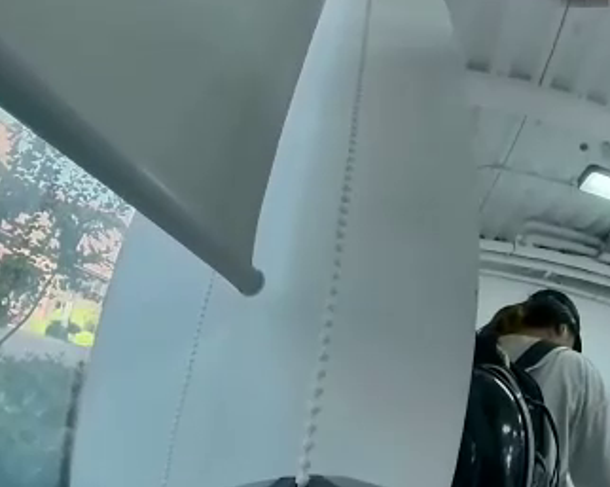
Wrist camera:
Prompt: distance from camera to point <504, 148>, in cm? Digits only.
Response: 174.6

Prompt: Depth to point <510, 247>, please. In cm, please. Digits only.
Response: 204.7

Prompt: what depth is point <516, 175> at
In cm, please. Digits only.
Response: 188.3

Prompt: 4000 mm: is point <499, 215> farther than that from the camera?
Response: no

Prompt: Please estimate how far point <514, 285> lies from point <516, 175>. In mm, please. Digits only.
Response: 1024

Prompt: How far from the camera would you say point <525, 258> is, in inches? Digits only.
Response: 79.7

